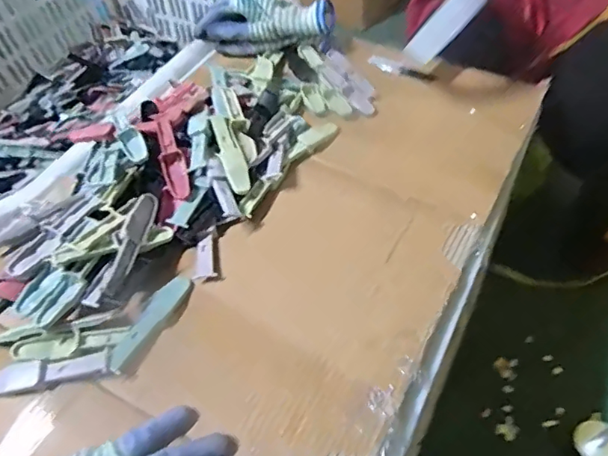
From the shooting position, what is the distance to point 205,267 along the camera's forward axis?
1.668 ft

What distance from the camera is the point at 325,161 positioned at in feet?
1.971

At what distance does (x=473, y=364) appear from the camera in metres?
0.879

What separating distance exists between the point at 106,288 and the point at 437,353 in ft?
0.979

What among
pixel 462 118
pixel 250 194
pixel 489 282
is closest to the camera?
pixel 250 194

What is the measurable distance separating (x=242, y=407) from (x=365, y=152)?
31.7 cm

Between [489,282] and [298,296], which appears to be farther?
[489,282]

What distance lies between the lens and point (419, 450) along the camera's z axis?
784mm

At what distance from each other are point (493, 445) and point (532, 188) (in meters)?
0.533

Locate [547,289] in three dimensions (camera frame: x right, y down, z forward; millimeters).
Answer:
(438, 111, 920)

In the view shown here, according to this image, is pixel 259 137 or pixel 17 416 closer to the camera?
pixel 17 416

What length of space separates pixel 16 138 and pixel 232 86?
2.207 feet

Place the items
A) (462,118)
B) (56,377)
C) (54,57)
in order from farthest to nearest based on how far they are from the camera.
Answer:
1. (54,57)
2. (462,118)
3. (56,377)

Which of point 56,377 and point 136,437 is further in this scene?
point 56,377

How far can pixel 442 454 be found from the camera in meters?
0.782

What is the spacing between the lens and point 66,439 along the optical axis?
42.8 centimetres

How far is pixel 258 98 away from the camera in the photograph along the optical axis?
62.7cm

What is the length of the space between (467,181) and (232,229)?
10.25 inches

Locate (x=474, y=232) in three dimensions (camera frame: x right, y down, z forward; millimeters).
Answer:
(174, 4, 525)

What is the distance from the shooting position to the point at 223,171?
0.558 meters

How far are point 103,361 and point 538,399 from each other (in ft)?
2.237

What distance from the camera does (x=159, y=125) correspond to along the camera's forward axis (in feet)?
1.877

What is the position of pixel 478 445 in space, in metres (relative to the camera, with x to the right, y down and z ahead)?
(0.267, 0.334, 0.788)
